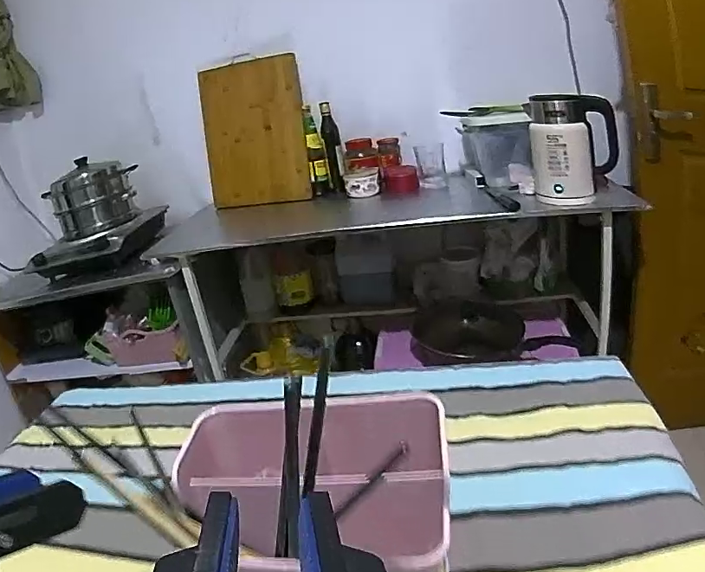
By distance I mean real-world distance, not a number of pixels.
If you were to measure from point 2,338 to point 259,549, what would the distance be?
150.6cm

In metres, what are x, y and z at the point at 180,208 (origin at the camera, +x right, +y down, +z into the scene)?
(-0.545, -0.261, 1.653)

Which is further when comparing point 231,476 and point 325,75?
point 325,75

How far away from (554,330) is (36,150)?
69.65 inches

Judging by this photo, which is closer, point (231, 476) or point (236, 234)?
point (231, 476)

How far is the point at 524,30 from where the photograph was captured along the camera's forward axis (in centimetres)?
136.4

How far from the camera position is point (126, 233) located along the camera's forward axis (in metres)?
1.29

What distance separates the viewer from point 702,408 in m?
1.35

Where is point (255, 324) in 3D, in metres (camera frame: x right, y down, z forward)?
(-0.298, 0.118, 1.615)

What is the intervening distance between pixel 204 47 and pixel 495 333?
1.17 metres

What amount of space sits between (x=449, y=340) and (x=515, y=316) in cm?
19.5

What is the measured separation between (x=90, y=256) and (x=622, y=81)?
1589mm

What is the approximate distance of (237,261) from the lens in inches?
61.89

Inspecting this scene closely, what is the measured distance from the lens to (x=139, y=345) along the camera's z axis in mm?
1304

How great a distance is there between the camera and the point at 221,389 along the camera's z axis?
24.77 inches

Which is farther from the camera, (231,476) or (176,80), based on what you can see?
(176,80)

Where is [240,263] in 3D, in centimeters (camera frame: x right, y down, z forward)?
(-32.9, -7.0, 155.8)

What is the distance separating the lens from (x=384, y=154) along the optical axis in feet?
4.92

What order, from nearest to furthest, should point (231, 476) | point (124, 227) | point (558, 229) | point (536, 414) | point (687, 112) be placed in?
point (231, 476), point (536, 414), point (687, 112), point (124, 227), point (558, 229)

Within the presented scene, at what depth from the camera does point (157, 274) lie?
3.937ft

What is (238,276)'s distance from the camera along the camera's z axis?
1.59m

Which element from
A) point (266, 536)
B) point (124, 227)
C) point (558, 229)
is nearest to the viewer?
point (266, 536)

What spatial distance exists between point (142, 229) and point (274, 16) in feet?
2.43
